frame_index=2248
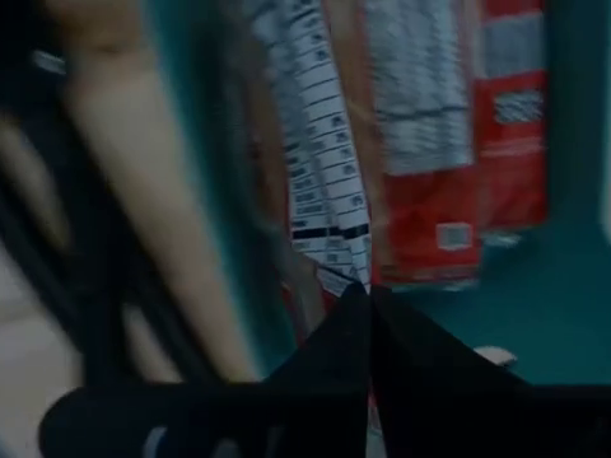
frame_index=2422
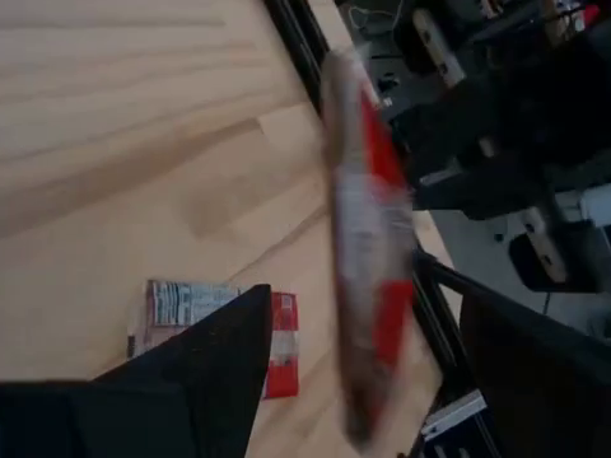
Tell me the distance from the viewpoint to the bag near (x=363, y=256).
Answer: 11.7 cm
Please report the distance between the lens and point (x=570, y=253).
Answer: 20.1 cm
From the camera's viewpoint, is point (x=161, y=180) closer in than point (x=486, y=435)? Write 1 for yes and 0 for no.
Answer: 1
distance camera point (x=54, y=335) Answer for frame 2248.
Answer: 31.0 cm
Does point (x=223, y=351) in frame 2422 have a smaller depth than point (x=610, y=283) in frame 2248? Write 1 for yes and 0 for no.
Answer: 1
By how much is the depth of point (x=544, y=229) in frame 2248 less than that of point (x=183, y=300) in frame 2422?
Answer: 12.2 cm
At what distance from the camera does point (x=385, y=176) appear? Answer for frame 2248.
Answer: 19.3 cm
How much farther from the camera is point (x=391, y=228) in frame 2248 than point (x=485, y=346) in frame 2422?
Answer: 11.6 cm
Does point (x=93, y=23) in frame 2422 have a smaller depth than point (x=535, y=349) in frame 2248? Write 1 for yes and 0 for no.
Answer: 0
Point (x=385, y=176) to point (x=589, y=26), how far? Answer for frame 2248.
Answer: 11.7 cm
